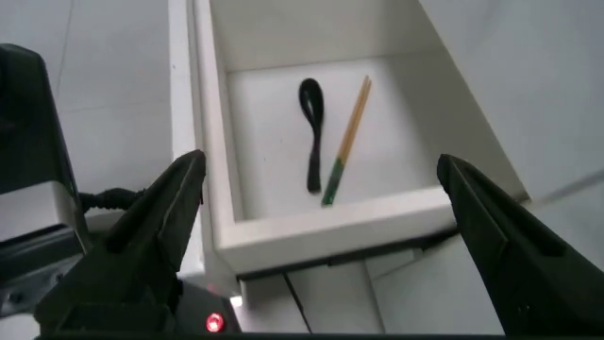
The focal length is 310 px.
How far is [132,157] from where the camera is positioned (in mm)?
767

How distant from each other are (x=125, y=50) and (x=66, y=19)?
28.9 cm

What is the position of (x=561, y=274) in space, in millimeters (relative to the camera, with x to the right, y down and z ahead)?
(60, 24, 70)

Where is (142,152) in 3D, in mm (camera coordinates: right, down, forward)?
(-398, -45, 775)

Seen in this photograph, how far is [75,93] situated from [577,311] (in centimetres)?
107.9

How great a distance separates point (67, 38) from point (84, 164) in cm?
49.6

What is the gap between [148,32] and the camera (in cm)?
100.4

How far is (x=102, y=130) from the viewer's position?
0.801m

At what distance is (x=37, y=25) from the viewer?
0.993 meters

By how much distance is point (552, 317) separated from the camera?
0.068 m

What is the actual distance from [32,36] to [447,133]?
4.140 feet

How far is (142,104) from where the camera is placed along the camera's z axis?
0.858 metres

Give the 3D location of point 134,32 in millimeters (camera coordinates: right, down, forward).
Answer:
(-542, -450, 998)

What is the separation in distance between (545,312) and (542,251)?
1.5 centimetres

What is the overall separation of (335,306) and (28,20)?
1.287 m

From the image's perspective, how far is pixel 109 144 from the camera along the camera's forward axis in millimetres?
780

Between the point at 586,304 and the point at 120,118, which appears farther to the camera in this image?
the point at 120,118

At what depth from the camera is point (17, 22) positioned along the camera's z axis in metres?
1.001

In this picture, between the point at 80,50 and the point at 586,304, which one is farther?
the point at 80,50

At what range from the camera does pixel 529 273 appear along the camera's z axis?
7.4cm
